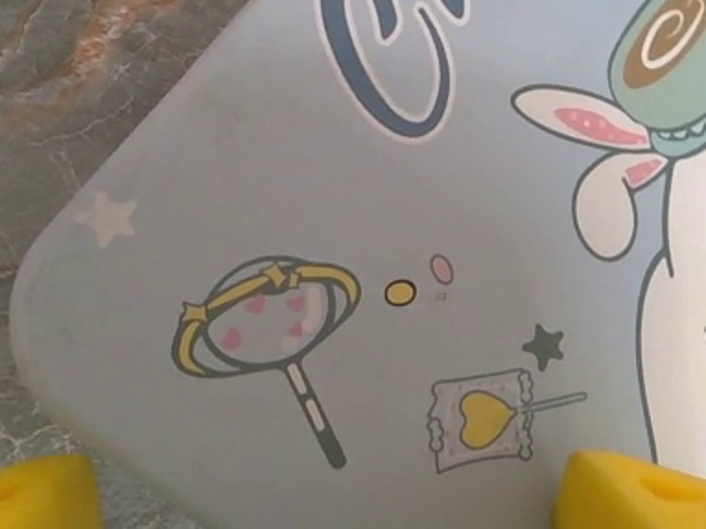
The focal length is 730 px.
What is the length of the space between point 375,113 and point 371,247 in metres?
0.02

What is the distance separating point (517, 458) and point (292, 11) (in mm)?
62

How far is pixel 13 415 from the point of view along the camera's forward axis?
140 mm

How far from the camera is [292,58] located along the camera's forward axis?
0.273ft

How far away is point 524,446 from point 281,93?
0.05m

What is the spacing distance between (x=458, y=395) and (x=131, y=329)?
0.134ft

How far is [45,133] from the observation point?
14.3cm

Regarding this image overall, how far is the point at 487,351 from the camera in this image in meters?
0.09

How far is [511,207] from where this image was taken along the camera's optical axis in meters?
0.09

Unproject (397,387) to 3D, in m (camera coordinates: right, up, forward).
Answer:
(0.005, -0.015, 0.089)

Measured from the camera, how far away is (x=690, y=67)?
0.340ft

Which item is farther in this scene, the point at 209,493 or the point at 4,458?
the point at 4,458

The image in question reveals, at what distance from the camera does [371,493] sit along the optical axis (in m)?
0.09

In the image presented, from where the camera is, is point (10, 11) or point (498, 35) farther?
point (10, 11)

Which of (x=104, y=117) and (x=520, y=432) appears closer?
(x=520, y=432)

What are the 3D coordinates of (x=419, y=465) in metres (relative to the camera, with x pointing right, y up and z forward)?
(0.008, -0.024, 0.091)

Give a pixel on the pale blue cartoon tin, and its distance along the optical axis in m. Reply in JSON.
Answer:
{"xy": [474, 238], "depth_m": 0.092}

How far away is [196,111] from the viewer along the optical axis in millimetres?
78
